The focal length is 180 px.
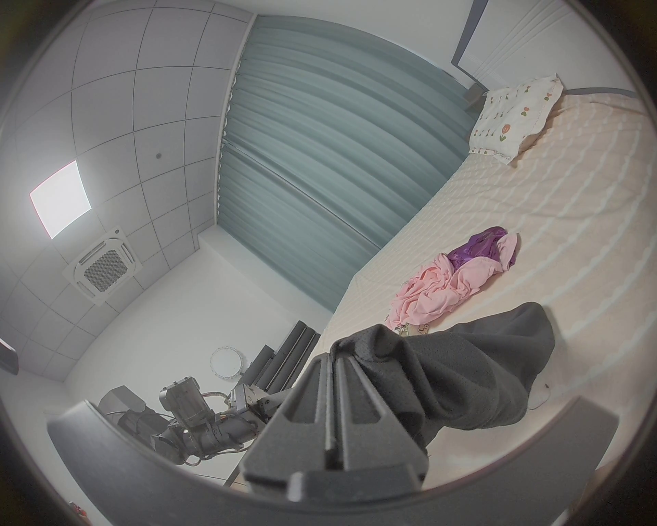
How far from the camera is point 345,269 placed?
2394 mm

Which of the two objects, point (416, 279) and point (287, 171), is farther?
point (287, 171)

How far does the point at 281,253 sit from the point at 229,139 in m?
1.827

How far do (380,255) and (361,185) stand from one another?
0.724 metres

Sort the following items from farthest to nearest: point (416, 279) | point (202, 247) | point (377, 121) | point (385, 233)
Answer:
point (202, 247), point (385, 233), point (377, 121), point (416, 279)

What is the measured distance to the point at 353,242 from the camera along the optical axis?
2.070m

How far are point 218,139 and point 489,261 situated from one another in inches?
116.66

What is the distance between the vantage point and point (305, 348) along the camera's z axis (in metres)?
2.599

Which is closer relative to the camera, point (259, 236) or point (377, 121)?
point (377, 121)

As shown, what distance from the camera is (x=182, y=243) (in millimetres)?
2520

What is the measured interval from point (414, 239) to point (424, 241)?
146 millimetres

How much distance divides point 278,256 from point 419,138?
96.89 inches

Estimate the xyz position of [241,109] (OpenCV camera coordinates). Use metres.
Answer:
(-1.035, -1.840, 1.559)

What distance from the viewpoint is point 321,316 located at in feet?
9.893

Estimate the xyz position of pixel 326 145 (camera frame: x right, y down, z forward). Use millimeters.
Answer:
(-12, -1145, 1522)

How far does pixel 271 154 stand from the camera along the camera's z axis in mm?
1803

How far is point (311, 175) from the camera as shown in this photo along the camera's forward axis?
1.785 meters

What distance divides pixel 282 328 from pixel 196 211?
242.1 centimetres

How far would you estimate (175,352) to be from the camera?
1963 millimetres

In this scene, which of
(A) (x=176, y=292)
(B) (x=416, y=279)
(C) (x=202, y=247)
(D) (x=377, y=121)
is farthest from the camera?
(C) (x=202, y=247)

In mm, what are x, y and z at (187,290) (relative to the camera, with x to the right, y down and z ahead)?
(-2389, 458, 2524)

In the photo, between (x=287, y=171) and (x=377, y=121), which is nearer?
(x=377, y=121)

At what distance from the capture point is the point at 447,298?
38.4cm
